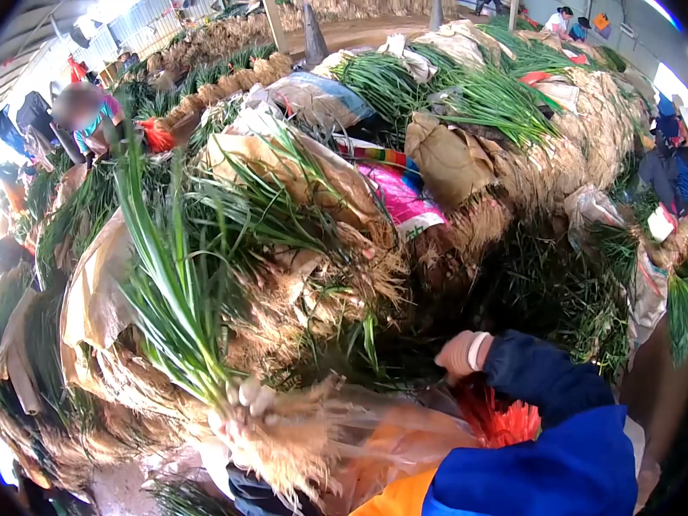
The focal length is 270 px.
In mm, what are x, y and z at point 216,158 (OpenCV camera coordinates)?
(-354, -276, 635)

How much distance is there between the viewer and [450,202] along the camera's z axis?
656mm

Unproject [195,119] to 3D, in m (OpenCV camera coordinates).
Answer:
(-1.032, -0.970, 1.443)

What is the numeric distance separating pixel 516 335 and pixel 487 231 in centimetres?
39.5

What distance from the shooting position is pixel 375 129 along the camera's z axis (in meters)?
0.817

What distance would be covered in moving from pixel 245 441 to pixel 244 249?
37.4 centimetres

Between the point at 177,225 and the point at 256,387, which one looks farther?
the point at 177,225

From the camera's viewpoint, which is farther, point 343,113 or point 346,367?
point 343,113

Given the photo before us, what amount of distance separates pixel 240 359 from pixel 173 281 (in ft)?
1.297

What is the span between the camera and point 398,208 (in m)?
0.532

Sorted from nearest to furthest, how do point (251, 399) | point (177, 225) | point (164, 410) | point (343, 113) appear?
point (251, 399), point (177, 225), point (164, 410), point (343, 113)

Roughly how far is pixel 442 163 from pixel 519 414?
2.130 ft

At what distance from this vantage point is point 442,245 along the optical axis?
0.663 meters

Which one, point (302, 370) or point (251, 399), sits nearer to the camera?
point (251, 399)

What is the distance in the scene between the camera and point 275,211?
1.553 ft

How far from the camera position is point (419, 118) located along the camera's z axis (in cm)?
69.1

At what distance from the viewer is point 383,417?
400 mm

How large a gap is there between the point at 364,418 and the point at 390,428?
5.0cm

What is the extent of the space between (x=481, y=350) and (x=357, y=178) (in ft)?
1.222

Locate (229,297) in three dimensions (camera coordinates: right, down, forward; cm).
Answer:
(-23.5, 8.1, 50.2)

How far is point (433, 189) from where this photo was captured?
667mm

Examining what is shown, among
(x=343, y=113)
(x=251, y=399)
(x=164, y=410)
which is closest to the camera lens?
(x=251, y=399)

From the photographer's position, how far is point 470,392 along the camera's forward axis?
48.4cm
